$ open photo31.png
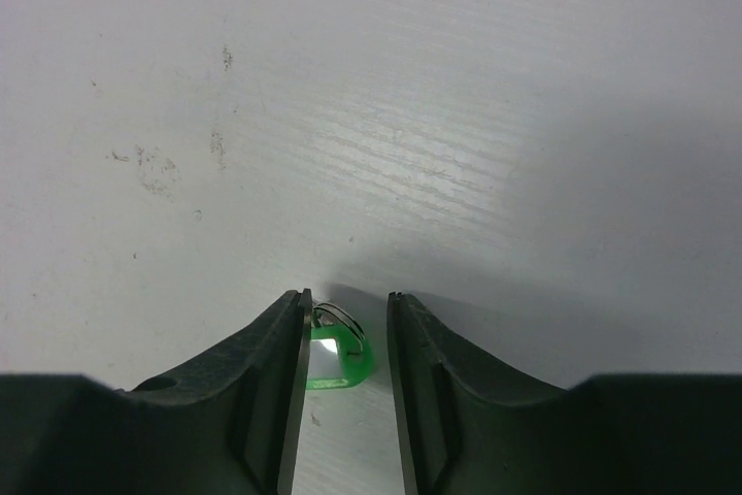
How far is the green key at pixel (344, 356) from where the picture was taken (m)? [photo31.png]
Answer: 0.154 m
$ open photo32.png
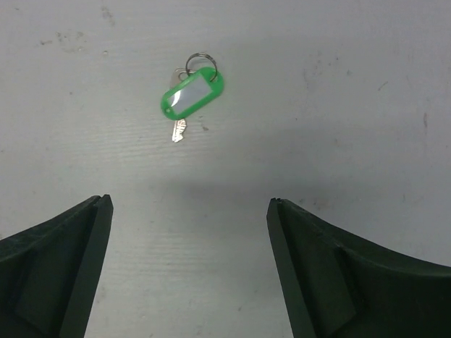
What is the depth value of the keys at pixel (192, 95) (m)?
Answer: 0.223 m
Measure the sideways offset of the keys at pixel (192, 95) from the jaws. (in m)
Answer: right 0.002 m
